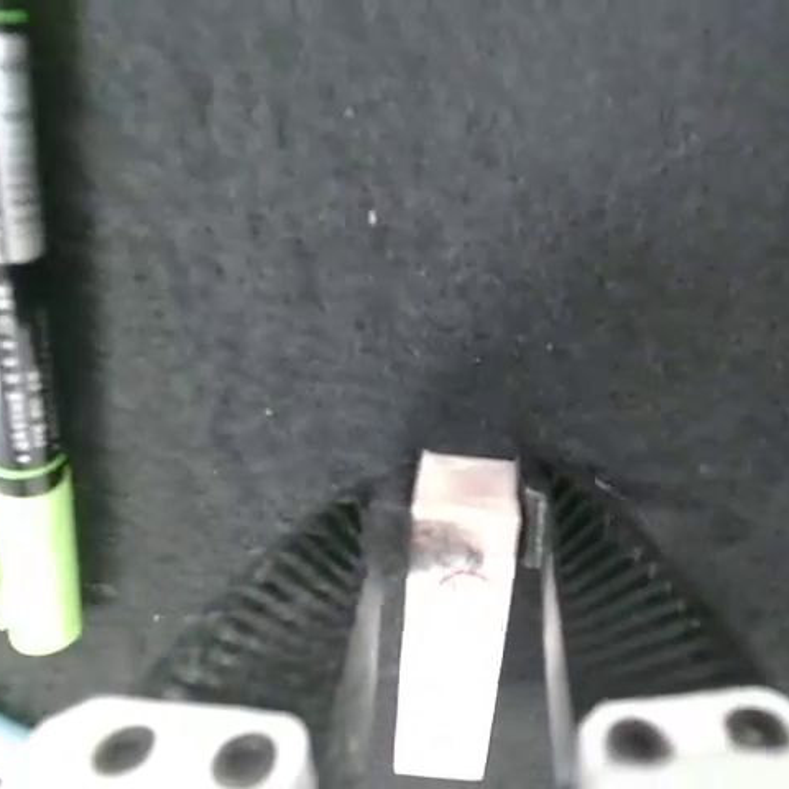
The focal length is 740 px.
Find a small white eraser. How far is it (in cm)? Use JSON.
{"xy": [456, 610], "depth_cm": 12.0}
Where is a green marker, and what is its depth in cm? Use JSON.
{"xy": [18, 329], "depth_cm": 10.4}
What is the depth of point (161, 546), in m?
0.134
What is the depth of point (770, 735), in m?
0.077
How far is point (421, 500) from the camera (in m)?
0.111
